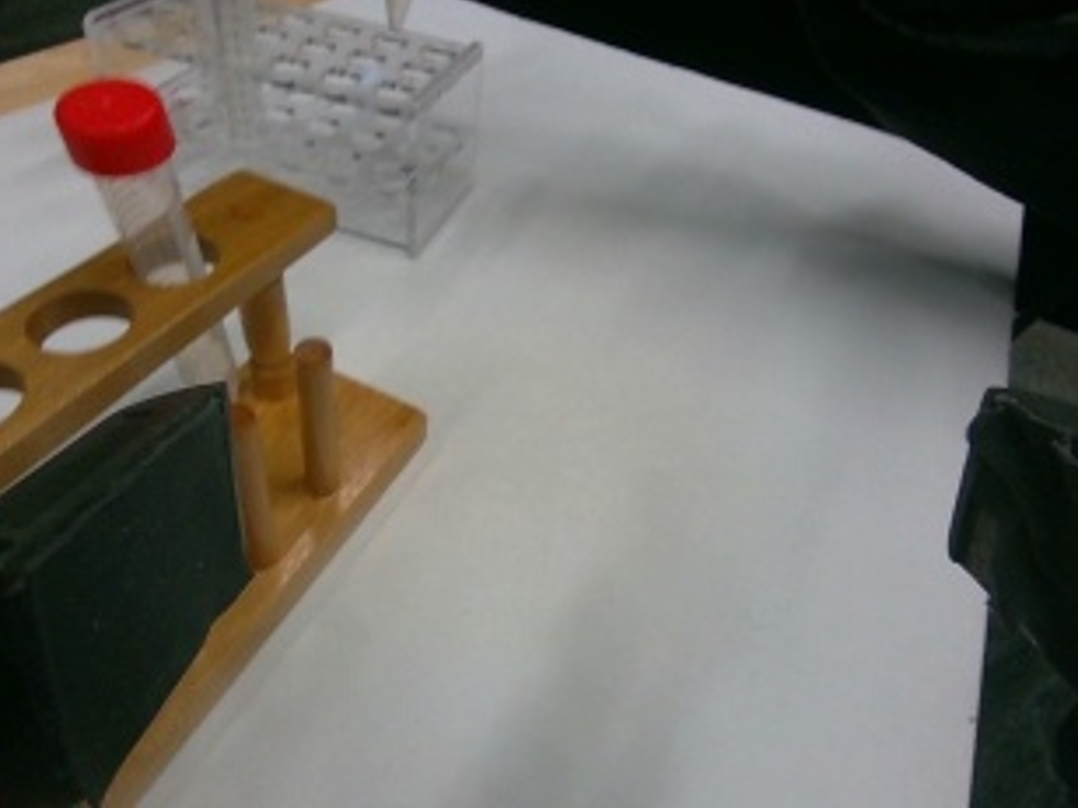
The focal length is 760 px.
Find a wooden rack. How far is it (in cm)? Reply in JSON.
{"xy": [330, 435], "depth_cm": 21.5}
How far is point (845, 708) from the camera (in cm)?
21.7
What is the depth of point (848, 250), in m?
0.401
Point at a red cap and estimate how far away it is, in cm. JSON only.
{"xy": [113, 127], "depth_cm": 14.8}
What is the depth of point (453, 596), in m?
0.230
